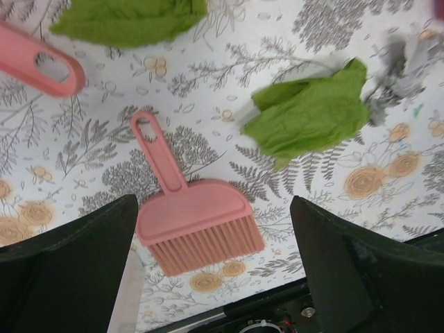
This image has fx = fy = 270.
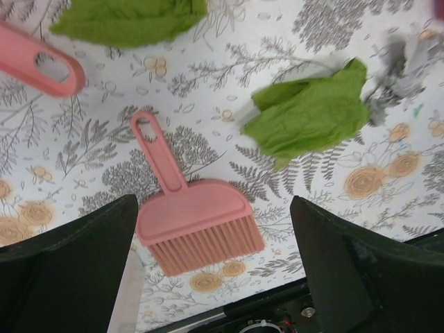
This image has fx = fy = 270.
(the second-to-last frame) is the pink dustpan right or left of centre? left
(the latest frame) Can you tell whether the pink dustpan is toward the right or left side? left
